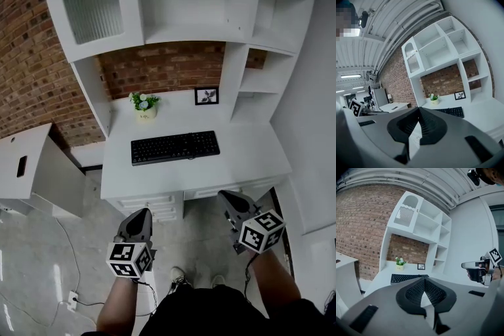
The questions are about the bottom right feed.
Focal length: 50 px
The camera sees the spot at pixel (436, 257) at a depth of 109.7 cm.
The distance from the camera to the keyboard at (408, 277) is 46.6 cm.
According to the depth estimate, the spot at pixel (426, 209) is 78.4 cm from the camera.
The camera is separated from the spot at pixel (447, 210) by 120.0 cm.
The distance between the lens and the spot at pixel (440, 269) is 89.9 cm.
